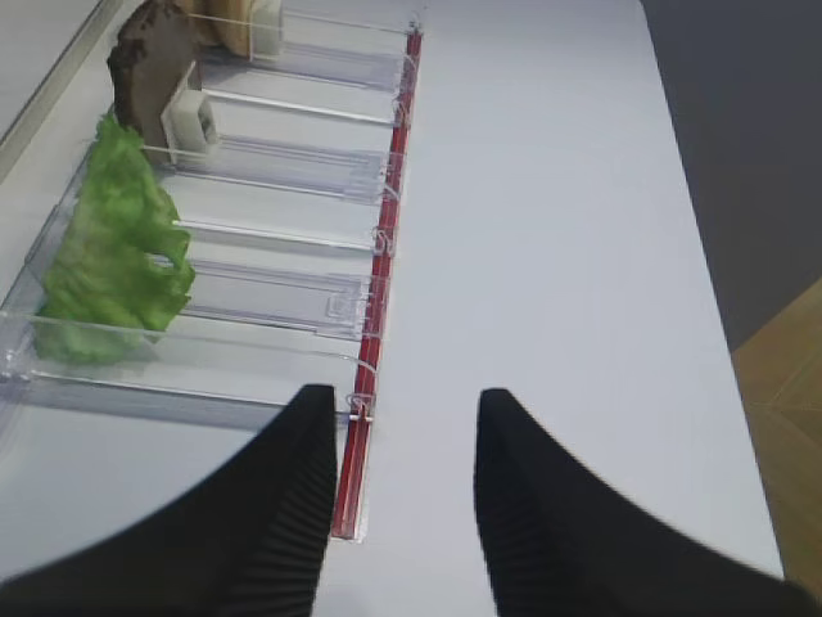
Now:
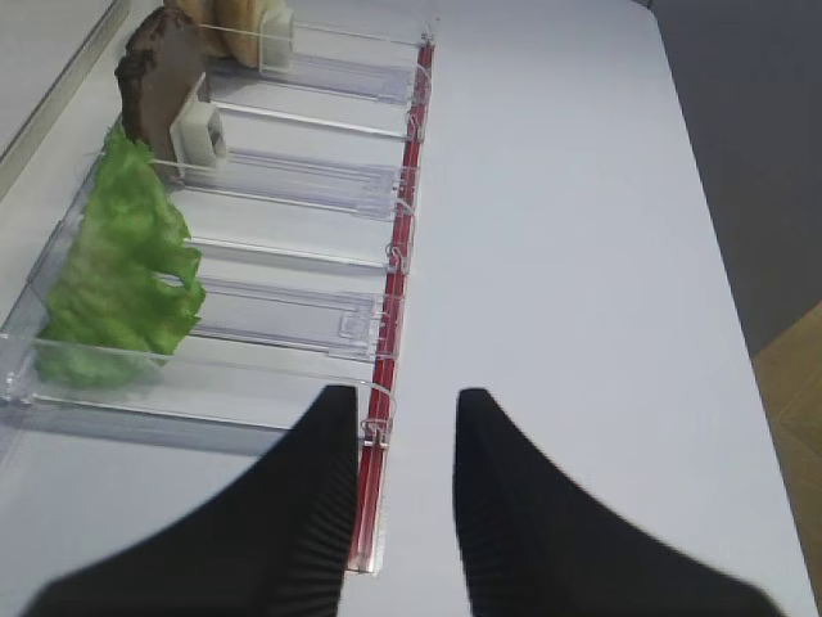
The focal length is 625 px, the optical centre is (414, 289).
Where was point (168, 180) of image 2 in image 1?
[161, 166]
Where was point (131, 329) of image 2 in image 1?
[125, 308]
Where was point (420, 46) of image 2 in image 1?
[408, 34]
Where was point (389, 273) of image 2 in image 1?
[376, 255]
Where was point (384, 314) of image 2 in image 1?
[371, 294]
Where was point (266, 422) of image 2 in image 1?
[257, 397]
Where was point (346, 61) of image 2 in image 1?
[335, 49]
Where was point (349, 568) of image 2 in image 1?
[334, 535]
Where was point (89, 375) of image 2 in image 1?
[85, 353]
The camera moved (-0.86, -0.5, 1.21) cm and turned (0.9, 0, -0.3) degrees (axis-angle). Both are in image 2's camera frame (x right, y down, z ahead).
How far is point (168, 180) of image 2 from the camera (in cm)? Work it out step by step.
In image 1: (161, 166)
Lens distortion: small
Corrected for the turn = (161, 166) rotated by (-0.9, 0, 0.3) degrees = (162, 175)
Shift in x = 162 − 168 = -6 px, too small to triangulate
Depth ≈ 36.9 cm
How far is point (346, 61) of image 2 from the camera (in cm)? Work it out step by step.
In image 1: (335, 49)
Lens distortion: small
Corrected for the turn = (335, 49) rotated by (-0.9, 0, 0.3) degrees = (337, 60)
Shift in x = 337 − 346 = -9 px, too small to triangulate
Depth ≈ 47.6 cm
